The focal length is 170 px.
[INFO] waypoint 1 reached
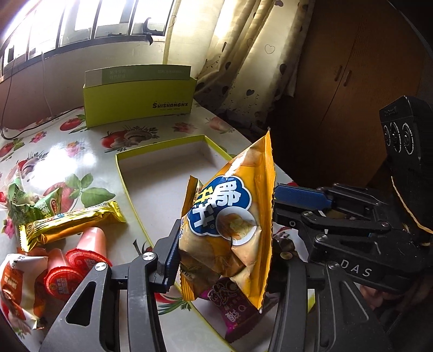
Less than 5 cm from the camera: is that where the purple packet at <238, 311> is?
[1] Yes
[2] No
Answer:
[2]
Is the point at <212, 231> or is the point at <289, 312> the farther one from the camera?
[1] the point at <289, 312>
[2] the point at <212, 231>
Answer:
[2]
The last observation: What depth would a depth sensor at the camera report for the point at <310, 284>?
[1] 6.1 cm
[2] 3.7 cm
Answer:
[1]
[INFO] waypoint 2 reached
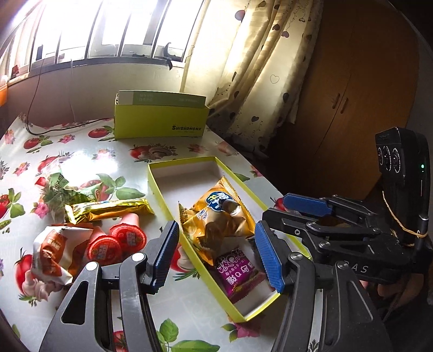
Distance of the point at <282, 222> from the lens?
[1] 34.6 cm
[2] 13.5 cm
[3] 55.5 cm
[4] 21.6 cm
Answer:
[2]
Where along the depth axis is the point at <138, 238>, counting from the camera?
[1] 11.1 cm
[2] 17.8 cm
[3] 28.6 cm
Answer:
[2]
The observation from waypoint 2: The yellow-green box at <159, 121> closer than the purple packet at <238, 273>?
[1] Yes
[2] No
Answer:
[2]
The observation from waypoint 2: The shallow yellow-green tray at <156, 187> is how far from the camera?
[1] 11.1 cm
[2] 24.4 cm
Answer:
[2]
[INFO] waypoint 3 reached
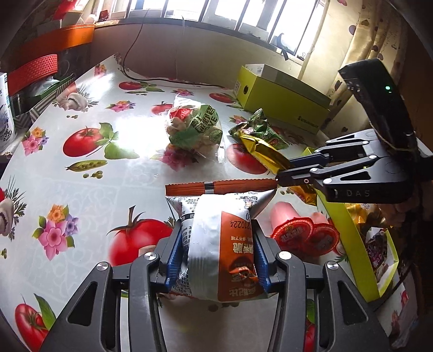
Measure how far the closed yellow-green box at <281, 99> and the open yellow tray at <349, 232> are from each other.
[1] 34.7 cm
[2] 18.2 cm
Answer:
[1]
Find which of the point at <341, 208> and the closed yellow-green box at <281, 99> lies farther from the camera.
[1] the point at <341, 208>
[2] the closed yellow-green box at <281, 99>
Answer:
[2]
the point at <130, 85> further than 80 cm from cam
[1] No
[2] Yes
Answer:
[1]
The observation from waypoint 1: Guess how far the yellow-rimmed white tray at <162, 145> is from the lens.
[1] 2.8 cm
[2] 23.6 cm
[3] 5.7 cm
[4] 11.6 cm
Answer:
[2]
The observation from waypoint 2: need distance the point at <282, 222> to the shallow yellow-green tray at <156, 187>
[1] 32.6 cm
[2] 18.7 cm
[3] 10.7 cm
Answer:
[2]
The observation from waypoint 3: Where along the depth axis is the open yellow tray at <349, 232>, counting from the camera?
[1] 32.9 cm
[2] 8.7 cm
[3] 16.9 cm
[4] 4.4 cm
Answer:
[3]
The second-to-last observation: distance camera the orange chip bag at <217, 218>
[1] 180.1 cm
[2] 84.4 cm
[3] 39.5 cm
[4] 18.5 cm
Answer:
[4]
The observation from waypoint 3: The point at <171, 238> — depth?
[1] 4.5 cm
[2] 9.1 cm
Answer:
[2]
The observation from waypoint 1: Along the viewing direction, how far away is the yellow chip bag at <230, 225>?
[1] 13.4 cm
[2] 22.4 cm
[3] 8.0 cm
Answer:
[3]
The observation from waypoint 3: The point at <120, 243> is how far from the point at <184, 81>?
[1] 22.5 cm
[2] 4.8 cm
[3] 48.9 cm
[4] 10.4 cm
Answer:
[3]
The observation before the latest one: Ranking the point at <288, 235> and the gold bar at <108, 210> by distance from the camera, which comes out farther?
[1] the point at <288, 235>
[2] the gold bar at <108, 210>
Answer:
[1]
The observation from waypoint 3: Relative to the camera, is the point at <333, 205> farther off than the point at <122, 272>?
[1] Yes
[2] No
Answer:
[1]
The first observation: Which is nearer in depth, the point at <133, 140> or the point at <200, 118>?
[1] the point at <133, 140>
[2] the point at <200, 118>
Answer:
[1]
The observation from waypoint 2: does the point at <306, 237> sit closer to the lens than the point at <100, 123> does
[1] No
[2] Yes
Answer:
[2]
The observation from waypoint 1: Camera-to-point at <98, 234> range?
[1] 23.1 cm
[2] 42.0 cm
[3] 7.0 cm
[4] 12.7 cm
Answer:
[4]
